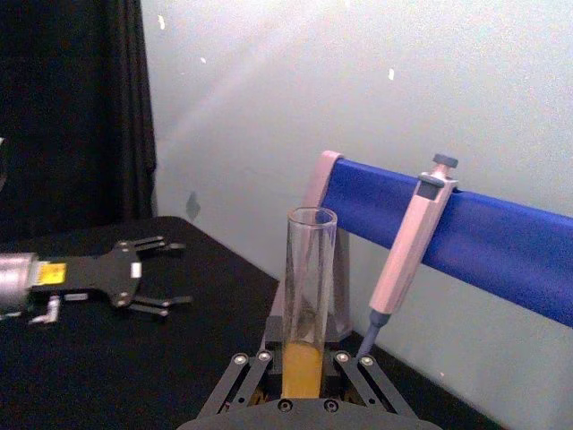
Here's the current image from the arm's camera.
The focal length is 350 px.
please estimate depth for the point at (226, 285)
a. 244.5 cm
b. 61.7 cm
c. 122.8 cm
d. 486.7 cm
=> b
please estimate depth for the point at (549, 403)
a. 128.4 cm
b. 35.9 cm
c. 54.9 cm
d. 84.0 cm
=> b
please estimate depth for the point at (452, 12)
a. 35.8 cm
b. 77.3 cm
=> a
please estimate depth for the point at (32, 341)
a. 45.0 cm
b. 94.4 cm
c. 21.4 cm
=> a
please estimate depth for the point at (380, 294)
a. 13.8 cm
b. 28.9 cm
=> b
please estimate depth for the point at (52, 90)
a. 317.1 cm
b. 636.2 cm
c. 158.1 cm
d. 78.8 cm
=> d
